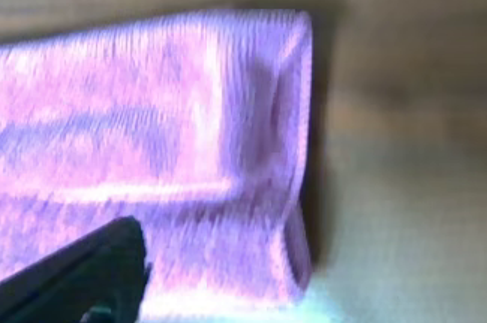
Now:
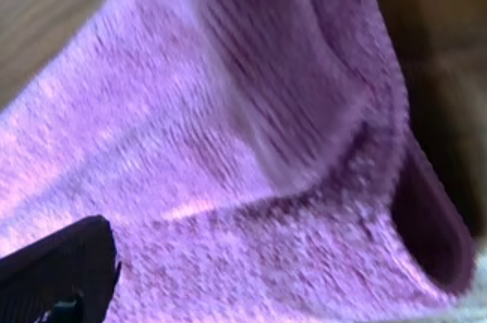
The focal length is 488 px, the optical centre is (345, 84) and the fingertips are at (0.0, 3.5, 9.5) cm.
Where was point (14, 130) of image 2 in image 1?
out of view
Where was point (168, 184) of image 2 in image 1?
[107, 164]
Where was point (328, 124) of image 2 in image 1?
[256, 162]
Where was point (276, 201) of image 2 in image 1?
[194, 202]
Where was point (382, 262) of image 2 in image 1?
[273, 260]
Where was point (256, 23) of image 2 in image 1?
[252, 93]
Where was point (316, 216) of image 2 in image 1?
[231, 218]
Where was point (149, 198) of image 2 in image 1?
[81, 170]
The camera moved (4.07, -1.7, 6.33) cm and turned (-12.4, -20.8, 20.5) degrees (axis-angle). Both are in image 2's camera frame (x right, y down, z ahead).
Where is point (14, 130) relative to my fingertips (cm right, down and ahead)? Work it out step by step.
Same point in image 1: out of view, so can't triangulate
Estimated depth ≈ 18.6 cm
Right of the camera ≈ -12.8 cm
Down from the camera ≈ 1.8 cm
From the fingertips = (right, down, depth) − fingertips = (-12.8, 1.8, 18.6) − (0.0, 3.5, 9.5) = (-12.8, -1.7, 9.1) cm
If I closed now, would that point be between the fingertips? no
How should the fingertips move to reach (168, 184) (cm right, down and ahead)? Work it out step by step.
Same point in image 1: (107, 164)
Lens distortion: small
Without the rotation = (107, 164) rotated by (12.4, 20.8, -20.5) degrees = (320, 96)
Shift in x = 320 − 168 = 152 px
Pixels from centre = 320 − 345 = -25 px
Depth = (focal length × move right − pixels from centre × move ahead) ÷ shift = (488 × 4.07 − (-25) × 6.33) ÷ 152 = (1986.16 − (-158.25)) ÷ 152 = 2144.41 ÷ 152 = 14.1 cm
Right of the camera = (x − centre x) × depth ÷ focal length = (168 − 345) × 14.1 ÷ 488 = -5.1 cm
Down from the camera = (y − centre y) × depth ÷ focal length = (184 − 84) × 14.1 ÷ 488 = 2.9 cm
From the fingertips = (right, down, depth) − fingertips = (-5.1, 2.9, 14.1) − (0.0, 3.5, 9.5) = (-5.1, -0.6, 4.6) cm
If I closed now, would that point be between the fingertips? no
